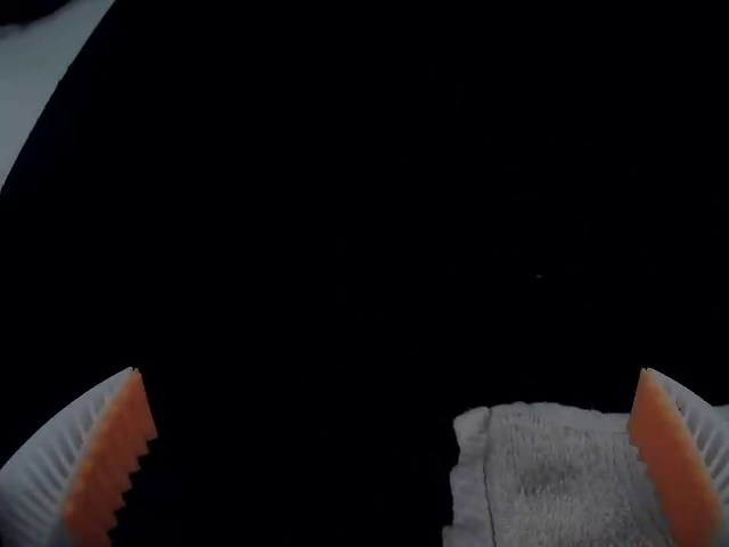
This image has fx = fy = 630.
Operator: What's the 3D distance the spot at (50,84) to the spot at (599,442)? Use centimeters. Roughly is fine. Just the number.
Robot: 50
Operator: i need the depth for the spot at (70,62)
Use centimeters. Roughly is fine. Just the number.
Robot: 46
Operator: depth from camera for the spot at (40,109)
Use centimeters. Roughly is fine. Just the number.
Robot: 42
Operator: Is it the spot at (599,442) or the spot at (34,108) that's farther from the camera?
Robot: spot at (34,108)
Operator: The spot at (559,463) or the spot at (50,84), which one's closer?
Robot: spot at (559,463)
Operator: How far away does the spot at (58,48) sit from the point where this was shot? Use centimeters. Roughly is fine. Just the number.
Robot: 49
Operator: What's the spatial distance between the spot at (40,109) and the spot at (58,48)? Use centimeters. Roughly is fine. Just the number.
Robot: 12
